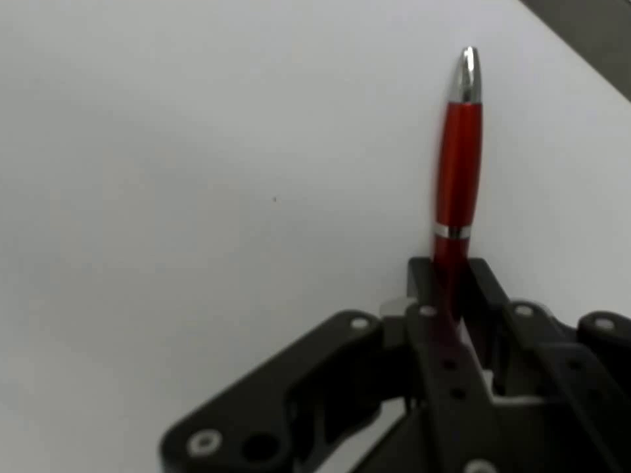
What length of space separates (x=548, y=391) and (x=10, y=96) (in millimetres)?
161

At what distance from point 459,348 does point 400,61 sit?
3.38 inches

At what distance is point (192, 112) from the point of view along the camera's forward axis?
0.148 meters

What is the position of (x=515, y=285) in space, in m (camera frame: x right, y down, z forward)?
(0.073, 0.018, 0.169)

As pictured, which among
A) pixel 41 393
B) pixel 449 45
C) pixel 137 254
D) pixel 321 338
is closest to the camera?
pixel 321 338

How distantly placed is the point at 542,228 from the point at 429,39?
75 millimetres

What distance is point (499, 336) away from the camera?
12.5 cm

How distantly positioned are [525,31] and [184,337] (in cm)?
15.1

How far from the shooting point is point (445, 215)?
0.498 feet

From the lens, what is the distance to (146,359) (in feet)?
0.594

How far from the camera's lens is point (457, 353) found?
9.9cm

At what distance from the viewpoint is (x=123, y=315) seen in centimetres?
17.4

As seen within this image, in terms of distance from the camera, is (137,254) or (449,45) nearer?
(449,45)

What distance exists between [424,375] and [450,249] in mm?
70

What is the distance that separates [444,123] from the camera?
14.8 centimetres

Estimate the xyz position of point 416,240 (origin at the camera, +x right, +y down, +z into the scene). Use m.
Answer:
(0.035, 0.001, 0.162)

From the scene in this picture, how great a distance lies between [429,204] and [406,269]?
0.080 feet

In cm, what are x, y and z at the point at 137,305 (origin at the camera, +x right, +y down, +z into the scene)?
(-6.1, 2.4, 17.3)

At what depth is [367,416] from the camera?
0.122m

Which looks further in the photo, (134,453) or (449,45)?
(134,453)

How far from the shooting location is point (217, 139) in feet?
0.495

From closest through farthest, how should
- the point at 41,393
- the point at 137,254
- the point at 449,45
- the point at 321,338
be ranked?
the point at 321,338 → the point at 449,45 → the point at 137,254 → the point at 41,393
